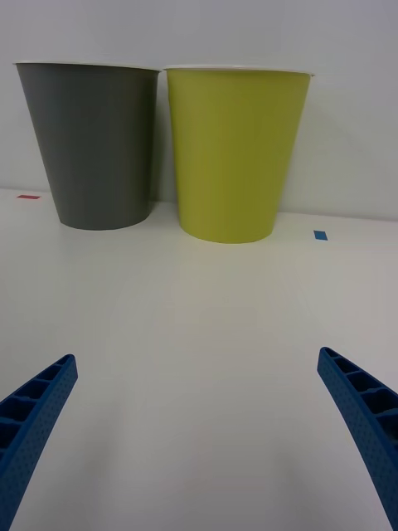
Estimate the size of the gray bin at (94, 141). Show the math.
Physical span ≈ 23.0 cm
Edges: (79, 228), (88, 64)
Span in the image = sqrt((88 - 79)^2 + (228 - 64)^2) = 164 px
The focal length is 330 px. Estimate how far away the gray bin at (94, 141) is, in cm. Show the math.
Distance from the camera = focal length * physical span / span in the image = 330 * 23.0 / 164 = 46.3 cm
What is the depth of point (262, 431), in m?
0.22
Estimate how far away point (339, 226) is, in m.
0.57
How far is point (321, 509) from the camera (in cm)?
18.2
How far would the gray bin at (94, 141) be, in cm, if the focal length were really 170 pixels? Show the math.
Distance from the camera = focal length * physical span / span in the image = 170 * 23.0 / 164 = 23.8 cm
